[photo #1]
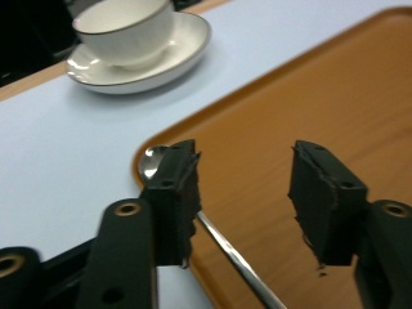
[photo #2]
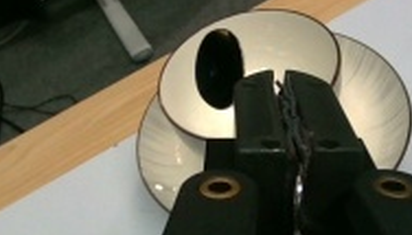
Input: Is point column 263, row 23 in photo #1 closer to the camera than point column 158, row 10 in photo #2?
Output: Yes.
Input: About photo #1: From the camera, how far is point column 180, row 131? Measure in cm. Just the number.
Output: 26.2
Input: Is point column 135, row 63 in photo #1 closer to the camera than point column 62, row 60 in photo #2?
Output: Yes.
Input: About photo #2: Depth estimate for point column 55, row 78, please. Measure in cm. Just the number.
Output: 159.5
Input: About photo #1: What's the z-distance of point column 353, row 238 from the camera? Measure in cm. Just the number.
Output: 7.6
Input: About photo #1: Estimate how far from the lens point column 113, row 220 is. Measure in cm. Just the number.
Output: 6.9
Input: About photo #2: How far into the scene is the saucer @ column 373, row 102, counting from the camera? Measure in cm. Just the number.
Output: 31.9
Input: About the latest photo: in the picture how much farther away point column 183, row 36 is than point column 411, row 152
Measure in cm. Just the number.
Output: 126.1
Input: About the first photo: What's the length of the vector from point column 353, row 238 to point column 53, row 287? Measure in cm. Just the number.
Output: 7.6
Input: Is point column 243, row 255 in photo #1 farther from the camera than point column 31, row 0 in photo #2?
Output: No.
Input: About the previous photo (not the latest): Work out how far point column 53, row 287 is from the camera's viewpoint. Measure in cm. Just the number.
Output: 6.4
